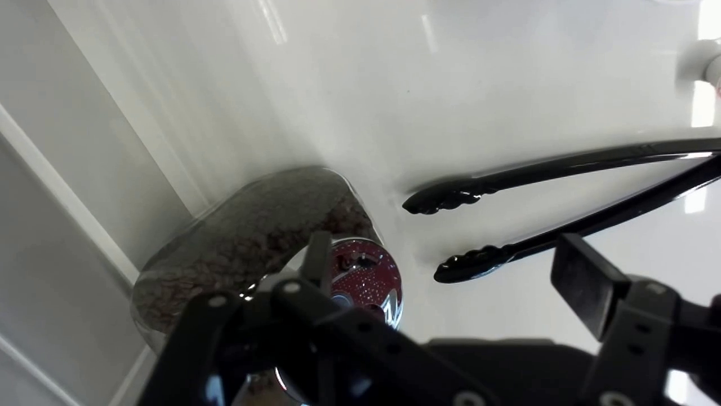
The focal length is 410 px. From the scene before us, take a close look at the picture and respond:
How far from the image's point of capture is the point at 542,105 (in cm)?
36.7

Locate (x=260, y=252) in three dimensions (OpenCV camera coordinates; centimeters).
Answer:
(-7.8, 3.6, 31.1)

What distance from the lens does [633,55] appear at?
0.338 m

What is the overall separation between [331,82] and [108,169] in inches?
8.25

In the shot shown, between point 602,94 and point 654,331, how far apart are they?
0.327 m

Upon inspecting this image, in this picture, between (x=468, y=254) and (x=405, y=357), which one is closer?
(x=405, y=357)

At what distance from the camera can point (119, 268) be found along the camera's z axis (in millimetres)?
363

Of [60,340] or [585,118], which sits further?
[585,118]

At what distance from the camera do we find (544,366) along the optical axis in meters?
0.088

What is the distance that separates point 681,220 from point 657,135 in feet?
0.346

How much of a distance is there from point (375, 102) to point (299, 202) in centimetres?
11.6

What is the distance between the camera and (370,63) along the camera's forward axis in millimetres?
357

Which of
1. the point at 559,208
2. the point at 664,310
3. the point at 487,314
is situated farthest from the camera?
the point at 487,314

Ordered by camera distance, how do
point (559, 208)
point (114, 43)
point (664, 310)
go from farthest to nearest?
1. point (559, 208)
2. point (114, 43)
3. point (664, 310)

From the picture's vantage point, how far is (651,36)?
329 millimetres

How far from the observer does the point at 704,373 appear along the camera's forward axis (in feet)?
0.370

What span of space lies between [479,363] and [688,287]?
20.03 inches

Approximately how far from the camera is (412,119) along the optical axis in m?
0.383

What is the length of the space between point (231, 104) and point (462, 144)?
221 millimetres

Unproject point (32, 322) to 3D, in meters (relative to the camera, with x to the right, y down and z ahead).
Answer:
(-0.230, 0.083, 0.288)

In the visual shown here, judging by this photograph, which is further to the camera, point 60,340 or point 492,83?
point 492,83

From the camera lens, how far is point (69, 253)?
0.324 m

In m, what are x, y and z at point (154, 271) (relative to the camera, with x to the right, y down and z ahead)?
(-0.171, 0.055, 0.338)
